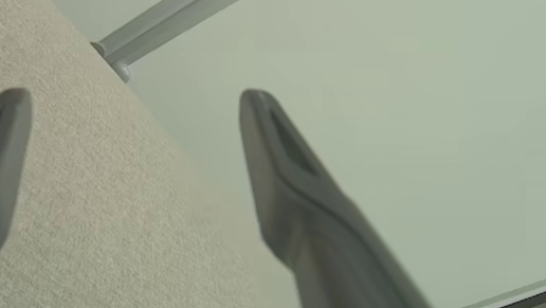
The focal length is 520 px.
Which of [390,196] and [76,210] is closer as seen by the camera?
[76,210]

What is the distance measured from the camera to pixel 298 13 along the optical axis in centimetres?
83.2

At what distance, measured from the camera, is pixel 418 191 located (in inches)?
44.85

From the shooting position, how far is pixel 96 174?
1.129ft

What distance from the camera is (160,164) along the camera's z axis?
1.515ft

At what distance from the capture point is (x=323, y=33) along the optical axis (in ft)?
2.834

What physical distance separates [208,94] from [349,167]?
12.55 inches

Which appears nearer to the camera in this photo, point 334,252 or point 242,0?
point 334,252

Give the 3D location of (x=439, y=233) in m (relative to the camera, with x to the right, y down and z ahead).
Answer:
(0.330, 0.157, 1.235)

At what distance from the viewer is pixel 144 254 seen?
0.360 meters

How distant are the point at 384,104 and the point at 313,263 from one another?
3.032 feet

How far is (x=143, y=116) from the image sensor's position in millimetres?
491

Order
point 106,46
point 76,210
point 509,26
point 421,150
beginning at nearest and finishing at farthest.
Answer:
point 76,210
point 106,46
point 509,26
point 421,150

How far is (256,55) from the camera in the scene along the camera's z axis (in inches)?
34.18

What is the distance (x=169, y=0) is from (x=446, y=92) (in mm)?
503

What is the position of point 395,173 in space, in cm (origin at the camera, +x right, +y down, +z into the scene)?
(22.2, 3.1, 109.8)

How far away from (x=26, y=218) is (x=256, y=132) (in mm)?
211

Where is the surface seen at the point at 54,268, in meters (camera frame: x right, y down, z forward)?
(-0.115, 0.063, 0.268)

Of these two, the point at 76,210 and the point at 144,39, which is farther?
the point at 144,39

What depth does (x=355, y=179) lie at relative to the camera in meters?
1.090

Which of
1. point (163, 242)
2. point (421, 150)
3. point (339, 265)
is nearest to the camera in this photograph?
point (339, 265)

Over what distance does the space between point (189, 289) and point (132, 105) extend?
17.6 centimetres

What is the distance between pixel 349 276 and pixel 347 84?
880mm
